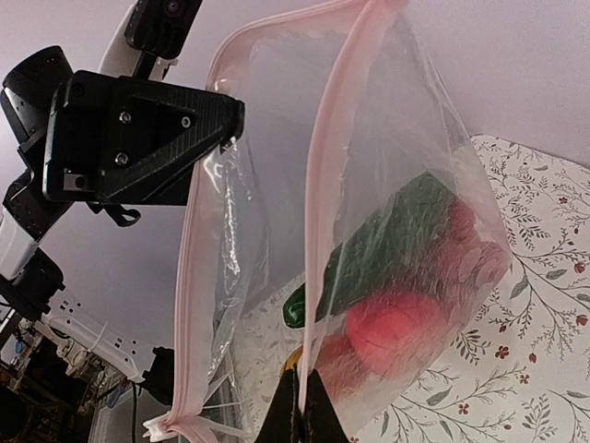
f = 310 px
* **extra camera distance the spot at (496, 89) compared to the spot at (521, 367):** 0.204m
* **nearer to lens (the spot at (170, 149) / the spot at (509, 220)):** The spot at (170, 149)
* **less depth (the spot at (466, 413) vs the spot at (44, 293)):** The spot at (466, 413)
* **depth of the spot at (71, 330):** 0.366m
